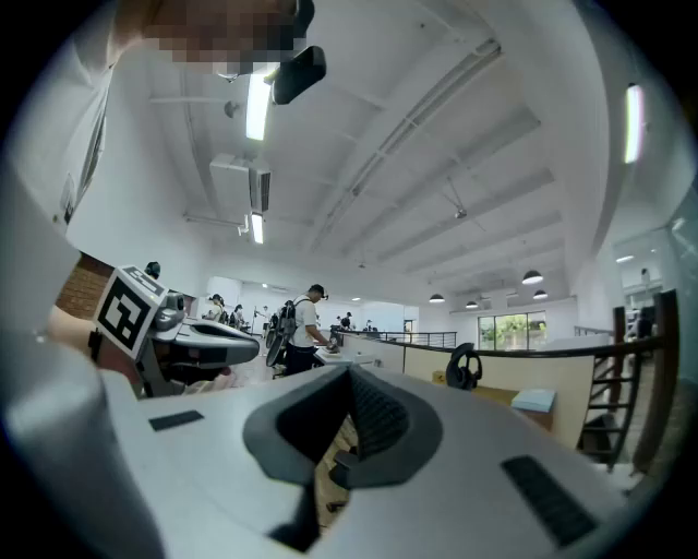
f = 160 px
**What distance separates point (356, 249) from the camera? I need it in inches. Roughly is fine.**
196

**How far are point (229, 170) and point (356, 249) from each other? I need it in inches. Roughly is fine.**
152

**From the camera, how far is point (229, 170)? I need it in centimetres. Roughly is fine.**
151

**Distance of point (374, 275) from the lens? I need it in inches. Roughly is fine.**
231

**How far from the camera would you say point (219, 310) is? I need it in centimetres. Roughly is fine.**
308

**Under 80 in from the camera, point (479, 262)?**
No

